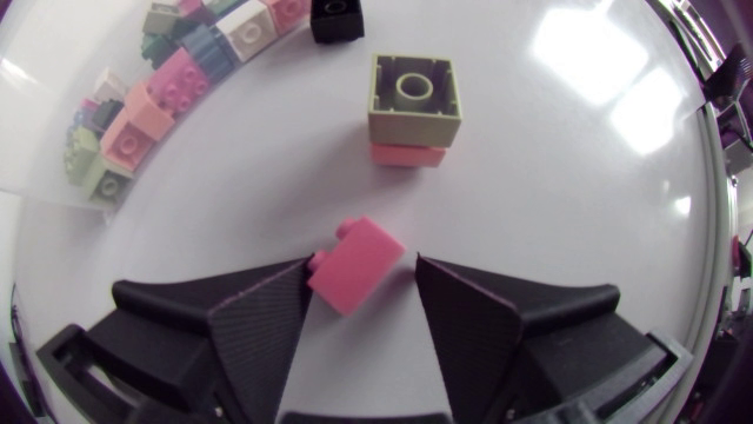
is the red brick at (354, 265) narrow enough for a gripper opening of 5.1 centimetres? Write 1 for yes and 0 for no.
1
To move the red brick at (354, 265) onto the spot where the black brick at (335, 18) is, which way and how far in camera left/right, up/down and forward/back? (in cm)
left: 1.3, up: 12.8 and forward: 3.9
